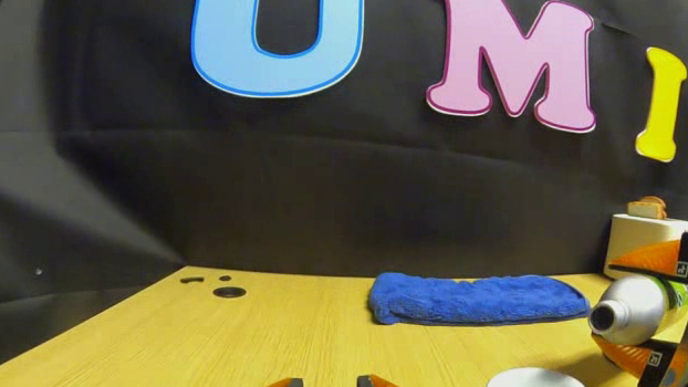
Next, the distance between the surface at 489,274 and the surface at 384,336. Measure in mm. Use a full sentence. The vector from the surface at 489,274 to the surface at 384,336 has a length of 372 mm.
The surface at 451,378 is how far from the camera in mm? Use a full sentence. The surface at 451,378 lies at roughly 295 mm from the camera.
The surface at 298,323 is how far from the camera in mm? Use a full sentence. The surface at 298,323 sits 444 mm from the camera.
camera to the surface at 489,274 distance pls
Measure in mm. Use a full sentence. The distance between the lens and the surface at 489,274 is 686 mm.
Find the depth of the surface at 537,362. Measure in mm. Use a full sentence. Relative to the camera, the surface at 537,362 sits at a depth of 315 mm.
